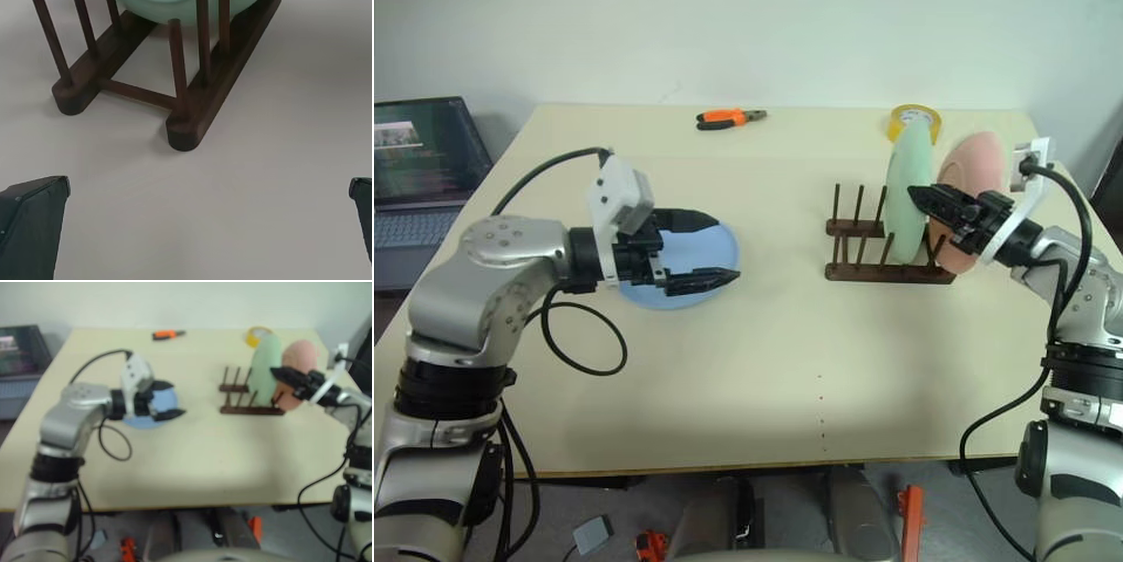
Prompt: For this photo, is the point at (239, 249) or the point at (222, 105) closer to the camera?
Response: the point at (239, 249)

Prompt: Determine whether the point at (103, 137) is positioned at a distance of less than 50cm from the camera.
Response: yes

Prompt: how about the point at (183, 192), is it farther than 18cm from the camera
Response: yes

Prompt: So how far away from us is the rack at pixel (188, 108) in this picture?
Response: approx. 26.8cm

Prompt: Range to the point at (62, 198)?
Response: approx. 10.0cm

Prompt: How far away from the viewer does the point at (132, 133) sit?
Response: approx. 29.0cm

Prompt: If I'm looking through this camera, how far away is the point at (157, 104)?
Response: approx. 30.1cm

